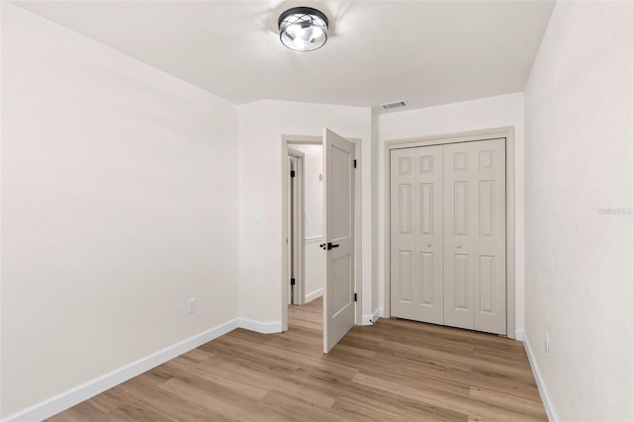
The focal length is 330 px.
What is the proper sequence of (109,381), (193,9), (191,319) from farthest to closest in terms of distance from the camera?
(191,319)
(109,381)
(193,9)

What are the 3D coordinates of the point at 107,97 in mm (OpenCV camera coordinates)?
(-1469, -799, 2309)

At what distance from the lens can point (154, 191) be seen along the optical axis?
104 inches

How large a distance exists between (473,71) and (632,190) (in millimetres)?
2035

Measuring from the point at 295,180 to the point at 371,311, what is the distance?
1.89 metres

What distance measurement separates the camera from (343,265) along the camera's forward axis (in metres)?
3.26

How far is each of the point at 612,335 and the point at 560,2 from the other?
1631 mm

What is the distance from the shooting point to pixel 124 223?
241cm

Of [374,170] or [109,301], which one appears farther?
[374,170]

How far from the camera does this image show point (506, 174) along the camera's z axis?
10.6ft

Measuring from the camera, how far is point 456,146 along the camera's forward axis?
11.3 feet

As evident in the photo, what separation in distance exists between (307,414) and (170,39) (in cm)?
256

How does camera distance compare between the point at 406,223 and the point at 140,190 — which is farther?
the point at 406,223

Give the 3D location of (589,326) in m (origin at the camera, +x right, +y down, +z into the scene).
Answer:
(1.08, 0.46, 1.30)

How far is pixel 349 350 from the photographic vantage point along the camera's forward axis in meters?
2.91

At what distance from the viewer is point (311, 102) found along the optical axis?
340 centimetres

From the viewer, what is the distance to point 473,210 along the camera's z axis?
3391 mm

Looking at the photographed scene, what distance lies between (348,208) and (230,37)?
73.5 inches

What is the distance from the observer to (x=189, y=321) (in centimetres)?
297

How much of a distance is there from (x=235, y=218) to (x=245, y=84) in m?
1.36

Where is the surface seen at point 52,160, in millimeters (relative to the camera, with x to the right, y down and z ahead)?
(-1620, -310, 2020)

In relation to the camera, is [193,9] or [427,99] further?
[427,99]

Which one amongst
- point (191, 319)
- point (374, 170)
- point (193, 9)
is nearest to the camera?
point (193, 9)
